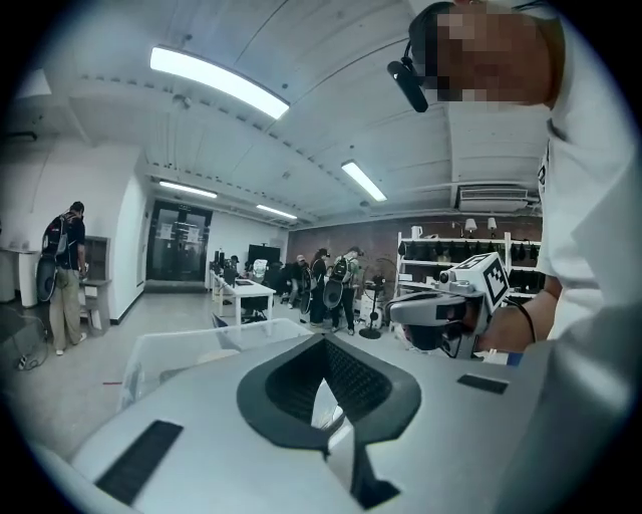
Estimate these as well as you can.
depth of the surface at <389, 204>: 3.57 m
lens-to-surface at <286, 180> distance: 2.92 m
nearer to lens (the surface at <402, 349> / the surface at <286, 240>): The surface at <402, 349>
